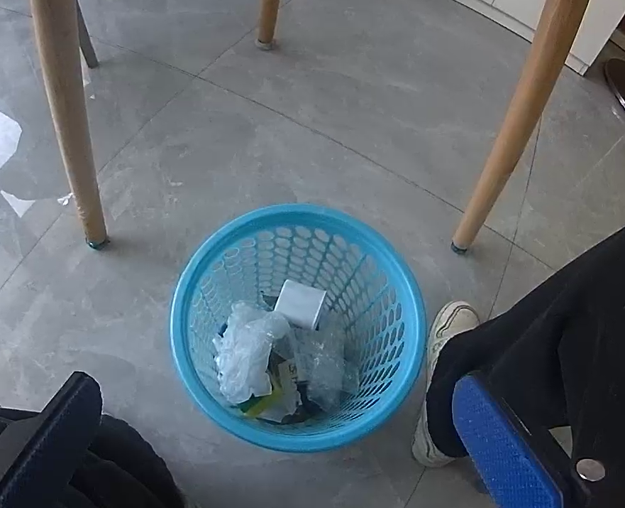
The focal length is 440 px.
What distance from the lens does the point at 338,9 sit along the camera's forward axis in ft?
3.626

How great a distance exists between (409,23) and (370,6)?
0.126 meters

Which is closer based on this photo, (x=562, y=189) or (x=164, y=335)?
(x=164, y=335)

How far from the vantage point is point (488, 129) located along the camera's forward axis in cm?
96.9

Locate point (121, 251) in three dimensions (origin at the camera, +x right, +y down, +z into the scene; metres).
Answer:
(-0.326, -0.004, 0.700)

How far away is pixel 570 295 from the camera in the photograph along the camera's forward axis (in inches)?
12.95

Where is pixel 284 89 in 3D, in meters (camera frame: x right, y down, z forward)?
(-0.059, -0.366, 0.922)

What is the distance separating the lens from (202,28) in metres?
0.995

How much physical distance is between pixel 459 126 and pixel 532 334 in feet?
2.297

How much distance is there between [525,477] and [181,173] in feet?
2.603

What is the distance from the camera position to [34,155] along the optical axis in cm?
75.9

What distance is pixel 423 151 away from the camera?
89.8cm

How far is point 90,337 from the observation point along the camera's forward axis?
628 mm

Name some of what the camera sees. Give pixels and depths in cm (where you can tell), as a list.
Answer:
- blue basket (198, 286): 45.5 cm
- crumpled clear plastic bag (245, 350)

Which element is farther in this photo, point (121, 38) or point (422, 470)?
point (121, 38)

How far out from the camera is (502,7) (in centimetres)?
116.5

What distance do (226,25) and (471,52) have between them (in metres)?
0.690

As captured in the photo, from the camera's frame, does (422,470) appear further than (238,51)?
No
